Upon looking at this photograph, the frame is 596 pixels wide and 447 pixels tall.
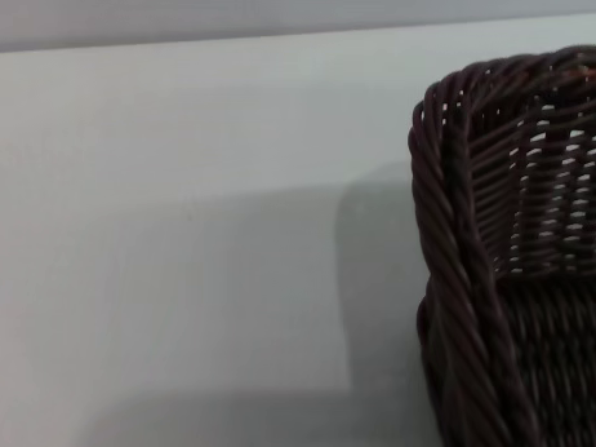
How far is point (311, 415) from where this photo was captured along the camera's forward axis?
1.045ft

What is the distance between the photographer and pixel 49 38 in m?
0.432

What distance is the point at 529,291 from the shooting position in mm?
350

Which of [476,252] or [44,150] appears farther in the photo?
[44,150]

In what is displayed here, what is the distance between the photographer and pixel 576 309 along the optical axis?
13.63 inches

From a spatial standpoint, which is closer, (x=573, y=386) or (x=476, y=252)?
(x=476, y=252)

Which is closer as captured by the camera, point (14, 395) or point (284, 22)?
point (14, 395)

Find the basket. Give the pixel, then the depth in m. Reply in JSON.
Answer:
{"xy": [550, 278], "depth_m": 0.355}

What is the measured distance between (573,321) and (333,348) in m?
0.106

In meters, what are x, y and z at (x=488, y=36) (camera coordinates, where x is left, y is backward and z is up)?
(-0.113, -0.462, 0.111)

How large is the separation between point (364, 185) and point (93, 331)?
0.144m

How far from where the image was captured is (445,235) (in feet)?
0.762

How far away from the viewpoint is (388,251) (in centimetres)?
36.6

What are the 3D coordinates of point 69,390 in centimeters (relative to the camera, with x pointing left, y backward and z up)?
(9.0, -32.0, -6.6)

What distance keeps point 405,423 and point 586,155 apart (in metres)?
0.129

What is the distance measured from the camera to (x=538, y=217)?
333mm

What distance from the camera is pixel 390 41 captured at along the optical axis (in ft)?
1.488

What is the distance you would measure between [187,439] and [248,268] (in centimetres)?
8.1
